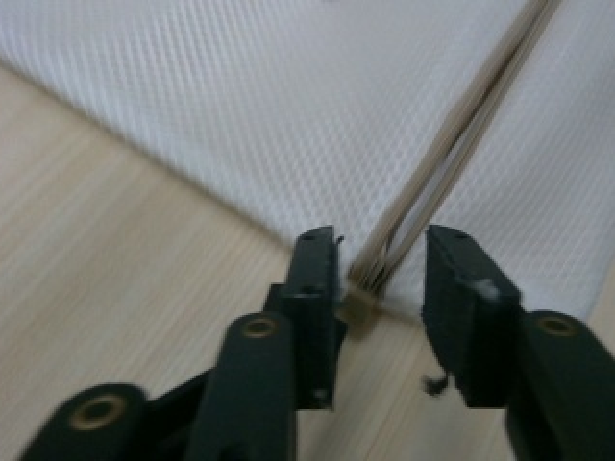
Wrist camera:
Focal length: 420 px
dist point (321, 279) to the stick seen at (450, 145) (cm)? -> roughly 11.3 centimeters
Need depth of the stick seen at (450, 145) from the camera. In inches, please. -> Close to 6.6 inches.
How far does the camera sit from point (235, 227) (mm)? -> It's roughly 156 millimeters from the lens.
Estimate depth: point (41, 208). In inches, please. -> That's 6.2 inches.
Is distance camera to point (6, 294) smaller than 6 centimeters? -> No.
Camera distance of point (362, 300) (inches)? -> The depth is 5.5 inches.
